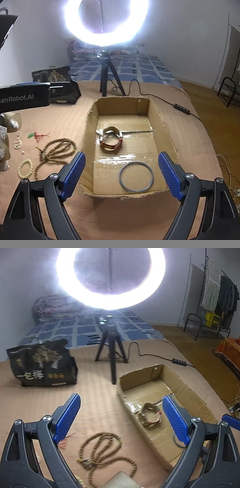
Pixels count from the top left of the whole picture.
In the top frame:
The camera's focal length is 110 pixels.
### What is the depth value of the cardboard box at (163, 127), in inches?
9.9 inches

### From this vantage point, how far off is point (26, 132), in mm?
299 millimeters

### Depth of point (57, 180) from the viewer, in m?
0.065 meters

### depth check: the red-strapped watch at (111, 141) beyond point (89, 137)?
yes

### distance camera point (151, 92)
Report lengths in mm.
492 millimeters

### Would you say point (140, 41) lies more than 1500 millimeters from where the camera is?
no

